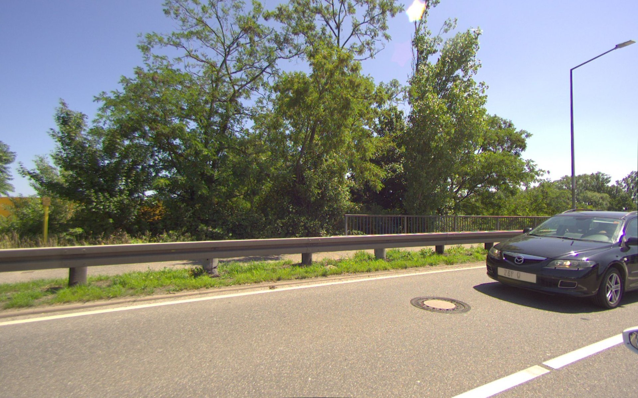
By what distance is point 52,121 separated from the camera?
7978 millimetres

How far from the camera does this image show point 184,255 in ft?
18.2

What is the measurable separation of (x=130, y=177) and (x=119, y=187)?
1.26 ft

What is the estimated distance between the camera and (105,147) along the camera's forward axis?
8.36 m

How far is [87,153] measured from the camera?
8545 mm

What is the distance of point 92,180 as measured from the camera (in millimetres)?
8408

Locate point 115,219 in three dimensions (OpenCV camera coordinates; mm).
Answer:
(-5499, 460, 8750)

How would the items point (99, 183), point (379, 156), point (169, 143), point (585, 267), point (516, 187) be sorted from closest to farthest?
1. point (585, 267)
2. point (99, 183)
3. point (169, 143)
4. point (379, 156)
5. point (516, 187)

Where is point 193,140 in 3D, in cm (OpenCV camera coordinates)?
(-373, -171, 955)

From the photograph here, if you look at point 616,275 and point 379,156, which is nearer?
point 616,275

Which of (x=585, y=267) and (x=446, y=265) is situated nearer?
(x=585, y=267)

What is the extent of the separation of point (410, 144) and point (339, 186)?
9.95 feet

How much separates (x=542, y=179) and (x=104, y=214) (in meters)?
20.1

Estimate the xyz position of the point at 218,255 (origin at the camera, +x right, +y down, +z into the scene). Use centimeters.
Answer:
(-184, 92, 584)

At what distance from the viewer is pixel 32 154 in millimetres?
18020

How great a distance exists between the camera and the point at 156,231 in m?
9.51

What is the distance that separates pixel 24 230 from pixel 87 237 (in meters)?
1.56

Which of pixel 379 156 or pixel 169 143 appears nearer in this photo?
pixel 169 143

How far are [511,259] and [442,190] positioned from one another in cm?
774

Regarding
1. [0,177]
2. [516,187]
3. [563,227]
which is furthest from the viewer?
[516,187]

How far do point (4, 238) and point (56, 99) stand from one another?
138 inches

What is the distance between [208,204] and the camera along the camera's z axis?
1033 cm

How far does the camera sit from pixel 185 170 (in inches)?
380
